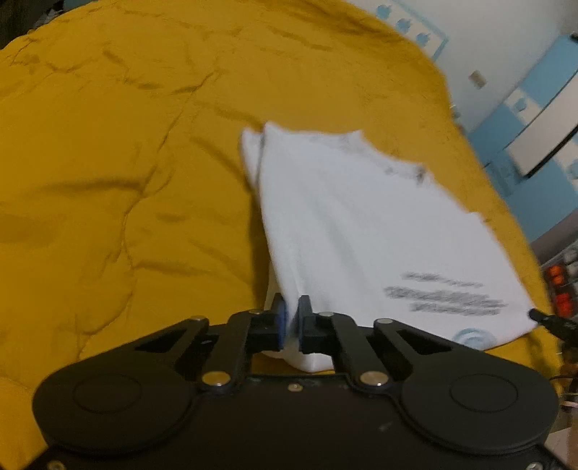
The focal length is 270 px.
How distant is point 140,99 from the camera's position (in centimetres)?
25.6

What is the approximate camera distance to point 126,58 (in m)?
0.283

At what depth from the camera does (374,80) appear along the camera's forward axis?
0.776m

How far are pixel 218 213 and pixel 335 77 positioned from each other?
553 mm

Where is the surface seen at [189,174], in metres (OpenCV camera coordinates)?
(-0.097, -0.058, 0.234)

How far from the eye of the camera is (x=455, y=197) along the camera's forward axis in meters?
0.516

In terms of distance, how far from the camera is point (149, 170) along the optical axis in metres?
0.213

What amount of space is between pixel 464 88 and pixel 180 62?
6.903ft

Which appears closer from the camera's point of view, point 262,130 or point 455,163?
point 262,130

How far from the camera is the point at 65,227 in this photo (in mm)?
136

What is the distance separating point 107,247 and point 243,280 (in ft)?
0.341

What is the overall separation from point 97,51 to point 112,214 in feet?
1.102

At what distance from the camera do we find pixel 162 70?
0.305 m

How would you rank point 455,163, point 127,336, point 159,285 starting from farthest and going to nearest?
point 455,163 > point 159,285 > point 127,336

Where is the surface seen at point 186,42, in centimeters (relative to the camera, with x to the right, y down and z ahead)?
(-20.3, -36.7, 38.4)

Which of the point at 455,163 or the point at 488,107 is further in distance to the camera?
the point at 488,107

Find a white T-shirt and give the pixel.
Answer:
[361,224]

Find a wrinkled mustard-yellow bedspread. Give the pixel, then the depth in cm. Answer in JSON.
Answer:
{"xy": [108, 163], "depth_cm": 18.9}

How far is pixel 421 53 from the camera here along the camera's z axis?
1237 mm
